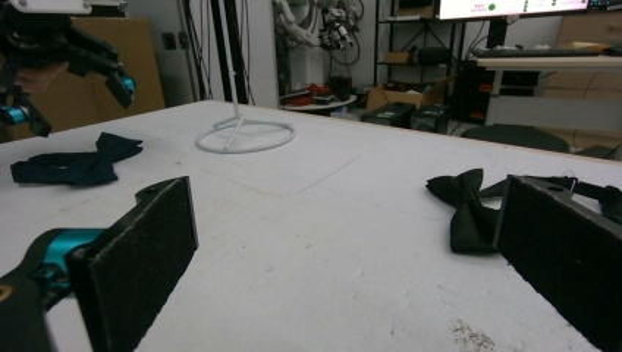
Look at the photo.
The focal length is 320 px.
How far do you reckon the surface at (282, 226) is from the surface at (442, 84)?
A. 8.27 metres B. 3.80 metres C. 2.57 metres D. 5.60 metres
C
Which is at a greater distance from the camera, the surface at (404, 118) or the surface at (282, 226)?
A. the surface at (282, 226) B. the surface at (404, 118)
B
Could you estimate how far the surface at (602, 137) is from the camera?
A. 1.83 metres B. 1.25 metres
A
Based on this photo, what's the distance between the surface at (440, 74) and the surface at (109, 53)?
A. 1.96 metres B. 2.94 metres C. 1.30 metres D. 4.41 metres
B
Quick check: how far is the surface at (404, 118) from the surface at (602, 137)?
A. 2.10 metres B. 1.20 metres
B
